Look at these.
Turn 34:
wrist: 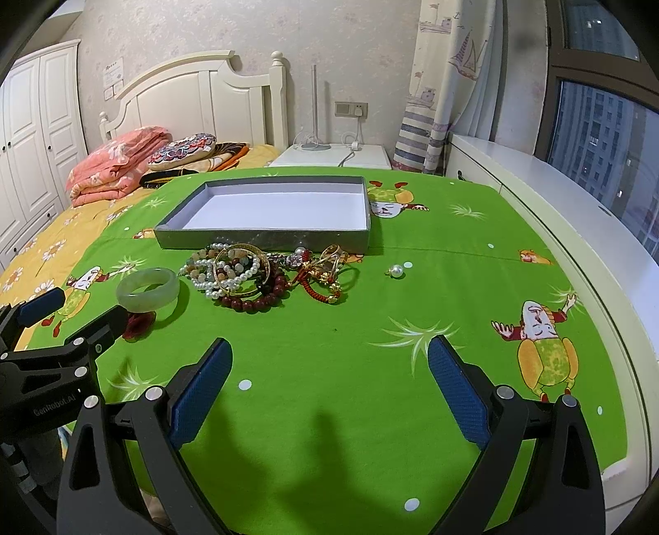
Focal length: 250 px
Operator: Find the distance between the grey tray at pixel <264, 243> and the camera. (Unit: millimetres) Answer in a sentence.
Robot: The grey tray at pixel <264, 243> appears at a camera distance of 290 millimetres.
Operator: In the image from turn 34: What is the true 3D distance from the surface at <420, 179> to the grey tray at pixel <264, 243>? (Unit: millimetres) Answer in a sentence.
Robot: The surface at <420, 179> and the grey tray at pixel <264, 243> are 365 millimetres apart.
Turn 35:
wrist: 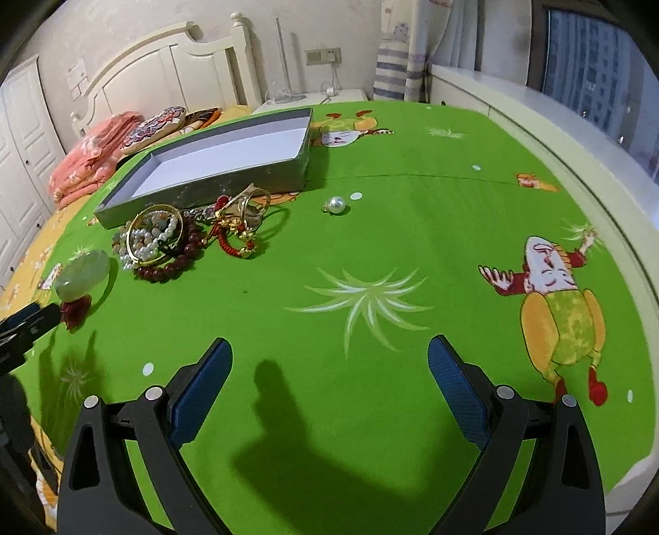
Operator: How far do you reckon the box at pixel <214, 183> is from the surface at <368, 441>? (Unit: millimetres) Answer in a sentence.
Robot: From the box at pixel <214, 183> to the surface at <368, 441> it is 231 millimetres.
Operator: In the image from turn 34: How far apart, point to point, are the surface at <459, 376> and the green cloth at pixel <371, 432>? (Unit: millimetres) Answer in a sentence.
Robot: Measured point to point, the surface at <459, 376> and the green cloth at pixel <371, 432> are 102 millimetres apart.
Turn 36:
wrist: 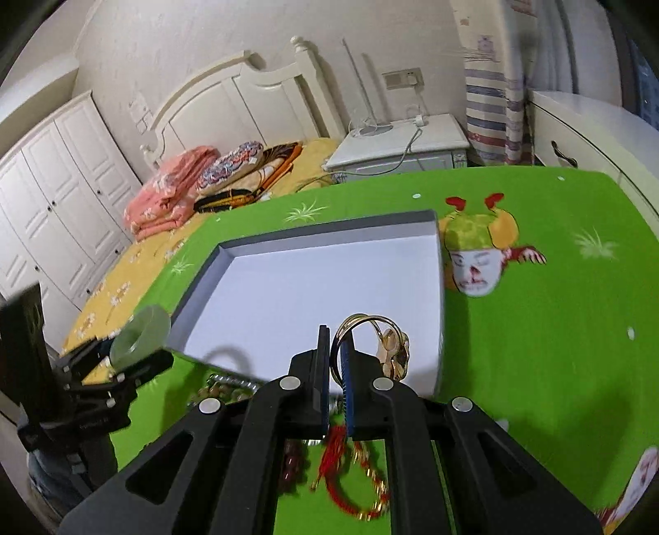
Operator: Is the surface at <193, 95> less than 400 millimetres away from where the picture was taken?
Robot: no
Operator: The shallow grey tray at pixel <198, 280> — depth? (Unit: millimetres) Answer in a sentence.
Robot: The range from the camera to the shallow grey tray at pixel <198, 280> is 308 millimetres.
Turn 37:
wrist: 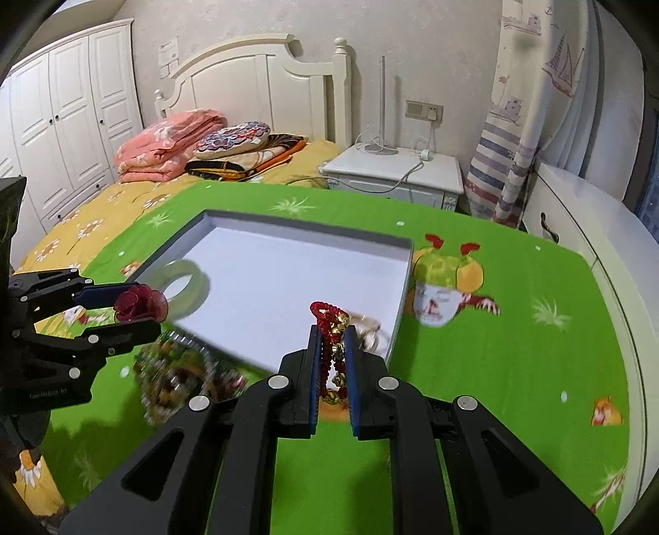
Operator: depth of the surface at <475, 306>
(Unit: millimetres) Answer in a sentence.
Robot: From the lens, the surface at <475, 306> is about 224 millimetres away.
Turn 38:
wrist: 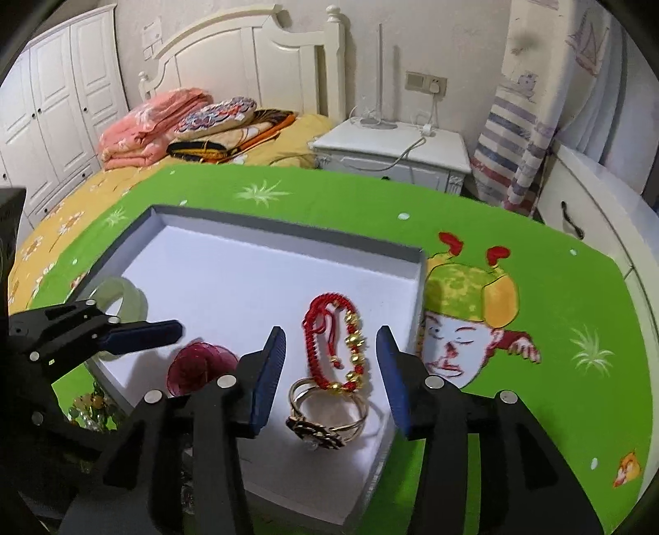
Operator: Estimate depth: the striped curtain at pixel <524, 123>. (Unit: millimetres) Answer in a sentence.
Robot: Along the camera's viewing axis, the striped curtain at pixel <524, 123> is 490 millimetres out.
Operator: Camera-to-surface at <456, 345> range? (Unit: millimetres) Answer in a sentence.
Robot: The camera is separated from the surface at <456, 345> by 148 millimetres.
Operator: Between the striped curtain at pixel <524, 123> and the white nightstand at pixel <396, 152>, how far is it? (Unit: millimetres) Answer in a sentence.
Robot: Measured point to point, the white nightstand at pixel <396, 152> and the striped curtain at pixel <524, 123> are 435 millimetres apart.
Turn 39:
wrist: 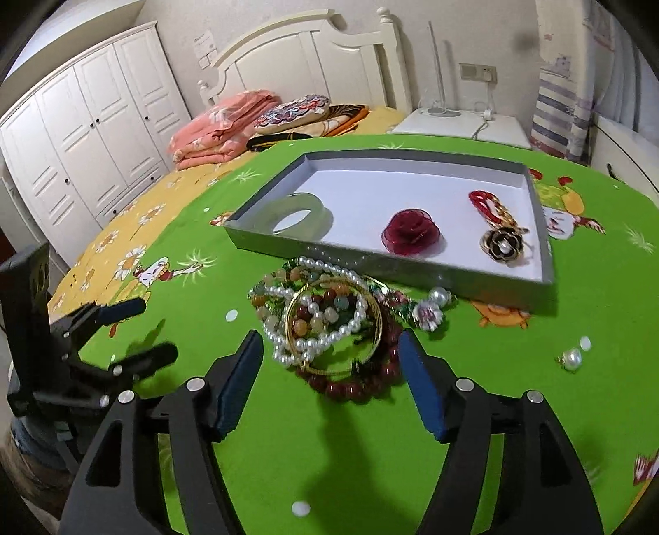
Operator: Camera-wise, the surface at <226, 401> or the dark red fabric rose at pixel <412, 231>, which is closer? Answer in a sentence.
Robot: Between the dark red fabric rose at pixel <412, 231> and the surface at <226, 401>, the nearer to the camera turns out to be the surface at <226, 401>.
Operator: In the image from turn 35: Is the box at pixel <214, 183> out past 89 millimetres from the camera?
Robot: yes
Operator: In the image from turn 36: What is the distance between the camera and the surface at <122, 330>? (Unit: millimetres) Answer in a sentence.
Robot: The picture puts the surface at <122, 330> at a depth of 186 millimetres.
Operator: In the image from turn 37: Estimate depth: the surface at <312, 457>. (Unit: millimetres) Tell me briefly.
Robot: The surface at <312, 457> sits 140 millimetres from the camera.
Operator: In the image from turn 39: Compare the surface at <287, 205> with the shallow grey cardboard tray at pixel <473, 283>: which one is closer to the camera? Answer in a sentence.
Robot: Of the surface at <287, 205> and the shallow grey cardboard tray at pixel <473, 283>, the camera is closer to the shallow grey cardboard tray at pixel <473, 283>.
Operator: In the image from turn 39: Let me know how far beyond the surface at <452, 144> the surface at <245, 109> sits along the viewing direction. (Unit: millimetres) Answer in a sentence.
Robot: The surface at <245, 109> is farther from the camera than the surface at <452, 144> by 826 millimetres.
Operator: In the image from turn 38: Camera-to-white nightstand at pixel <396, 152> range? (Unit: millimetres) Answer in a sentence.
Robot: Measured from the camera, the white nightstand at pixel <396, 152> is 711 millimetres away.
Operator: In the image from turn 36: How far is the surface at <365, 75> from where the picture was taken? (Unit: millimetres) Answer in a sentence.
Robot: The camera is separated from the surface at <365, 75> by 892 millimetres.
